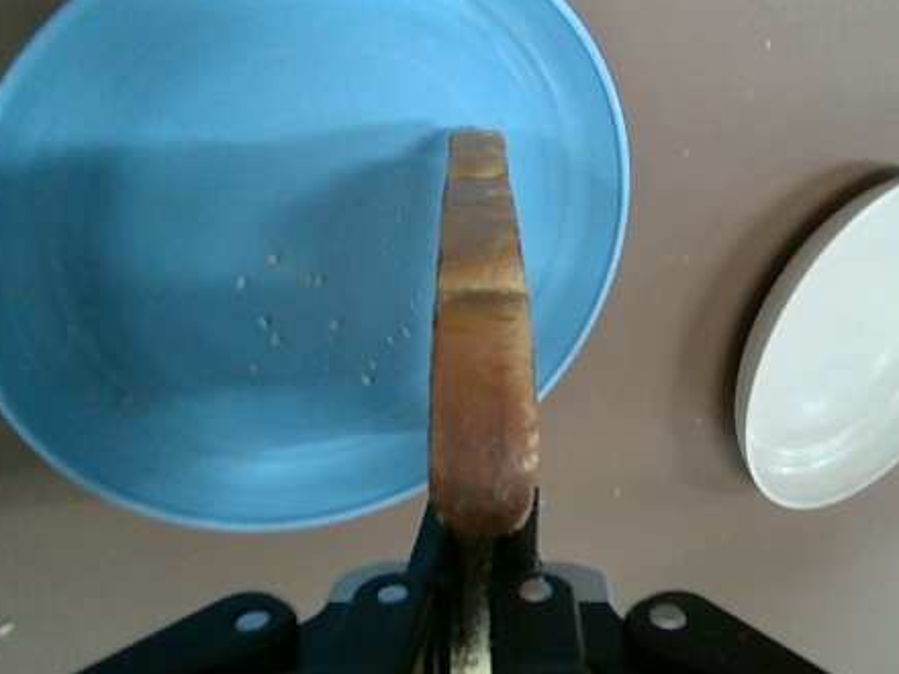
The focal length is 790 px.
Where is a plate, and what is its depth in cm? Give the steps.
Location: (180, 143)
Edge pixels: (12, 423), (563, 1)
Size in pixels = sqrt((563 - 12)^2 + (423 - 1)^2) = 694 px
True size ≈ 19.5 cm
Distance = focal length * true size / size in pixels = 790 * 19.5 / 694 = 22.2 cm
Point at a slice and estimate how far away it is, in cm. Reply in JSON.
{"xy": [487, 364], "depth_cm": 12.4}
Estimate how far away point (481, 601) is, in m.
0.13
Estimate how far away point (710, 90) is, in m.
0.33
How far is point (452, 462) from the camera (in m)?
0.12
